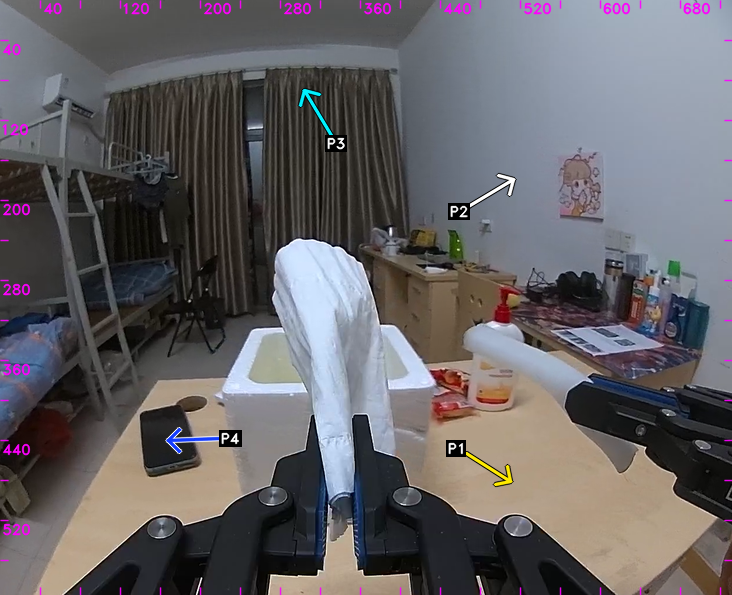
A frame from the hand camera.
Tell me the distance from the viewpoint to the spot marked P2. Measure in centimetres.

191 cm.

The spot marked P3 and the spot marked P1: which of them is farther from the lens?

The spot marked P3.

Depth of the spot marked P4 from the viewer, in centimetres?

41 cm.

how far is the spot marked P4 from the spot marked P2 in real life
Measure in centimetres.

209 cm.

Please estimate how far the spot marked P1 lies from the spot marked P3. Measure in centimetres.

395 cm.

